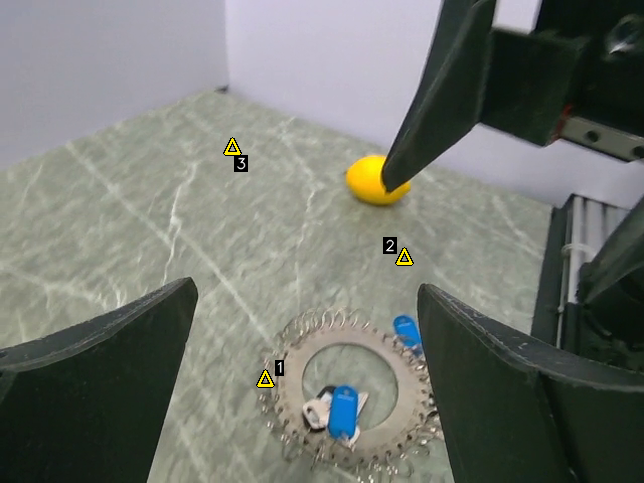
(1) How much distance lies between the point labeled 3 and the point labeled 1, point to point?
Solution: About 429 mm, straight-line.
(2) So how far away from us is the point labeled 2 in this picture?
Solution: Close to 494 mm.
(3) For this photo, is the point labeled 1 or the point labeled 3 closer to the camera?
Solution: Pretty sure it's the point labeled 1.
